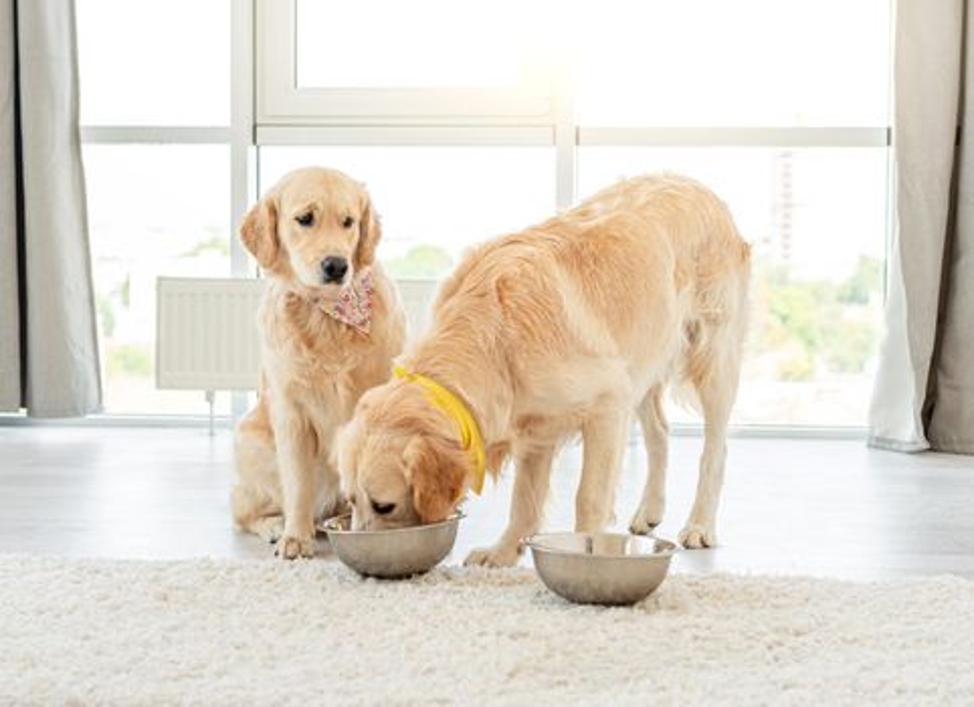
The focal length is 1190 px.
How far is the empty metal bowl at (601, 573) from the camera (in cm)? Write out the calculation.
Edges: (527, 546), (675, 548)
Actual size ~ 25.4 cm
Size in the image = sqrt((675 - 527)**2 + (548 - 546)**2) = 148 px
Depth = focal length * actual size / size in the image = 1190 * 25.4 / 148 = 204.2 cm
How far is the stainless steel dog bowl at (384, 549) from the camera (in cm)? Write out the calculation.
Edges: (323, 531), (459, 524)
Actual size ~ 25.1 cm
Size in the image = sqrt((459 - 323)**2 + (531 - 524)**2) = 136 px
Depth = focal length * actual size / size in the image = 1190 * 25.1 / 136 = 219.6 cm
